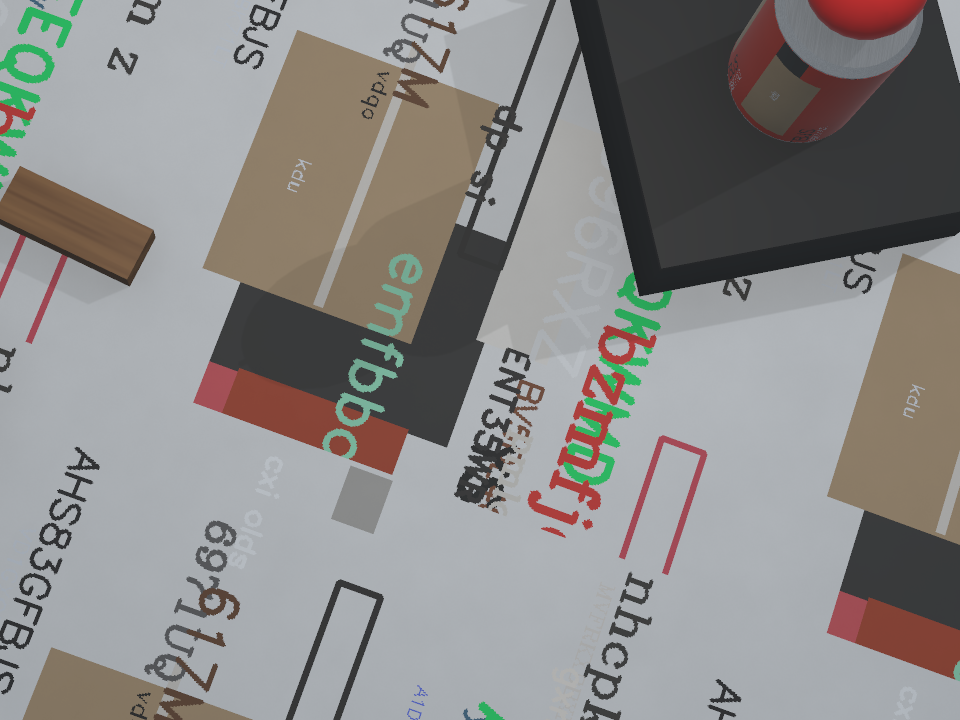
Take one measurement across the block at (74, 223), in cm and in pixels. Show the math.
Actual size ~ 3.3 cm
Edges: (61, 253), (87, 198)
Size in the image = sqrt((87 - 61)**2 + (253 - 198)**2) = 61 px
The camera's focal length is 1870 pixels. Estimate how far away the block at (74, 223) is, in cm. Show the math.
Depth = focal length * actual size / size in the image = 1870 * 3.3 / 61 = 101.2 cm
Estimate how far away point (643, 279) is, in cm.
102.7
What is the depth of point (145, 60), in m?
1.045
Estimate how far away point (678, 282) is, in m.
1.029
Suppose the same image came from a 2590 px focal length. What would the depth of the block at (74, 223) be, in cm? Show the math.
Depth = focal length * actual size / size in the image = 2590 * 3.3 / 61 = 140.1 cm
